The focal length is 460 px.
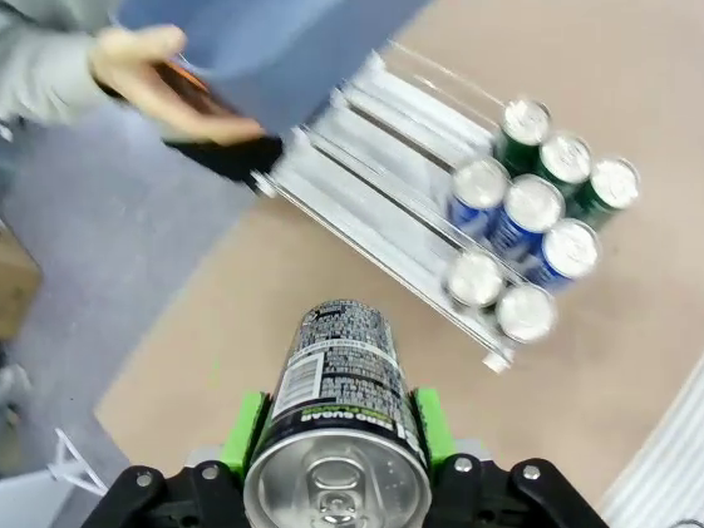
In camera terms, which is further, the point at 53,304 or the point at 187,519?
the point at 53,304

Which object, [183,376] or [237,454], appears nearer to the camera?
[237,454]

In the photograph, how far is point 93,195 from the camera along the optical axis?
1740mm

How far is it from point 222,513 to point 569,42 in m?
0.685

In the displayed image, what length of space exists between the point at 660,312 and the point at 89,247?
75.82 inches

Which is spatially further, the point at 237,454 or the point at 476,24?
the point at 476,24

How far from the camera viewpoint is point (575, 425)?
46.0cm

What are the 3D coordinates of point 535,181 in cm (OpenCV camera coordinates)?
(16.5, -7.5, 38.1)

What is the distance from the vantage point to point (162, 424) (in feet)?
1.812

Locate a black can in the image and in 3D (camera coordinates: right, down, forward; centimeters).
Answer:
(340,449), at (-0.3, 4.3, 10.0)

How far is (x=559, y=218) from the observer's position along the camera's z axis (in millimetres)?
372

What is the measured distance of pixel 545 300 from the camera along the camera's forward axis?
37.6 cm

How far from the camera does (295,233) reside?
56.5cm

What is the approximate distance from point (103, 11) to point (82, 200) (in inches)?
64.39

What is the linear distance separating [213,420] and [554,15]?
29.50 inches

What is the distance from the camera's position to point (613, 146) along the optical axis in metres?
0.509

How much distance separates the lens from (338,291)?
0.541 m

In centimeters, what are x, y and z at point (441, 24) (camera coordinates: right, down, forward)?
(13.1, -35.1, 59.0)
